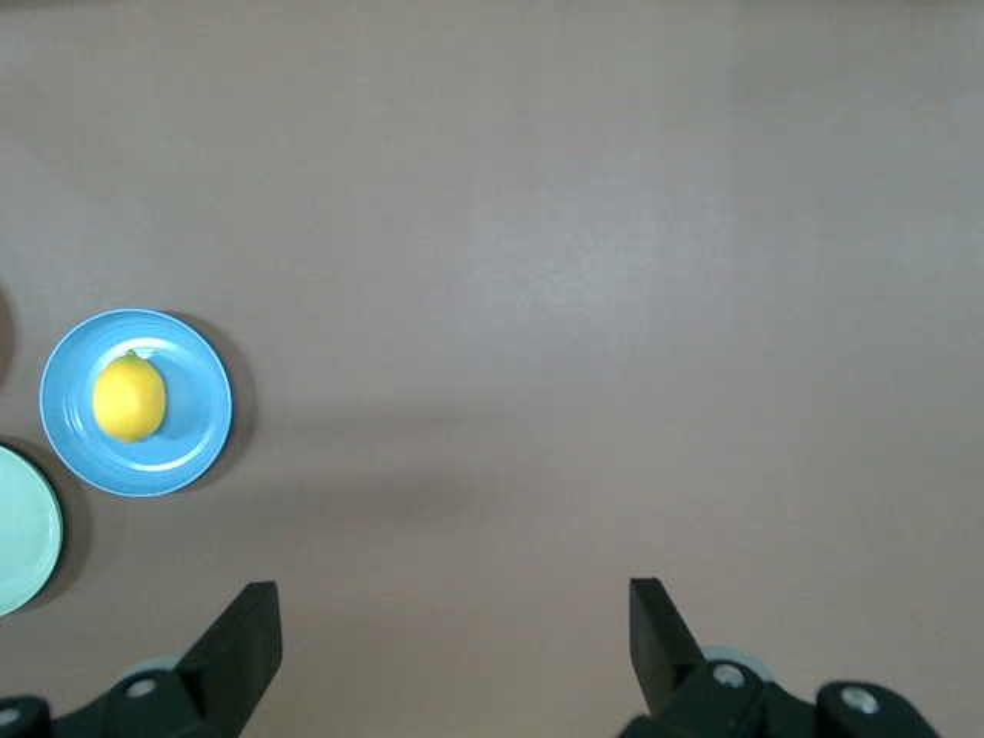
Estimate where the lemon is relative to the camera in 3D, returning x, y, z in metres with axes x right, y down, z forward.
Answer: (-0.364, 0.021, 0.585)
